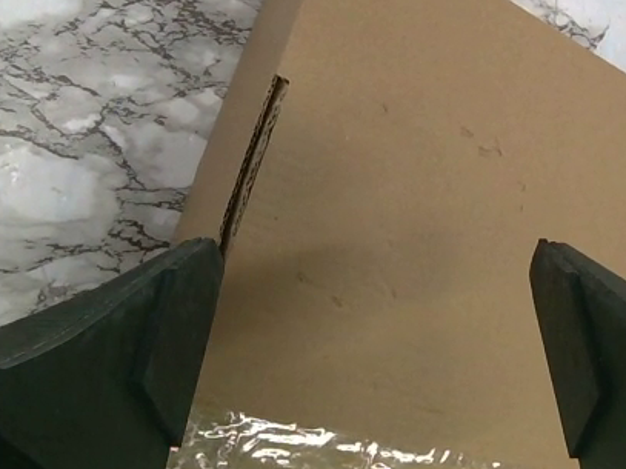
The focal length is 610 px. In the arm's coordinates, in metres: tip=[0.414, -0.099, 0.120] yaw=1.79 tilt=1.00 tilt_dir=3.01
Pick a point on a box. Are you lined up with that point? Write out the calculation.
Box: pixel (432, 133)
Going straight down, the gripper lands at: (319, 245)
Gap right in the image ≈ 0.040 m
Gap up in the image ≈ 0.036 m
Image right, in the arm's axes = (cos(yaw), sin(yaw)) = (cos(1.79), sin(1.79)) = (-0.217, 0.976)
Image up, in the arm's axes = (-sin(yaw), cos(yaw)) = (-0.976, -0.217)
Move = gap right × image right + gap up × image up = 0.040 × (-0.217, 0.976) + 0.036 × (-0.976, -0.217) = (-0.044, 0.031) m
Goal = tip + move = (0.414, -0.099) + (-0.044, 0.031) = (0.370, -0.068) m
Distance to move = √((-0.044)² + 0.031²) = 0.054 m
Lined up (within 0.02 m)? 0.054 ≥ 0.02, so no
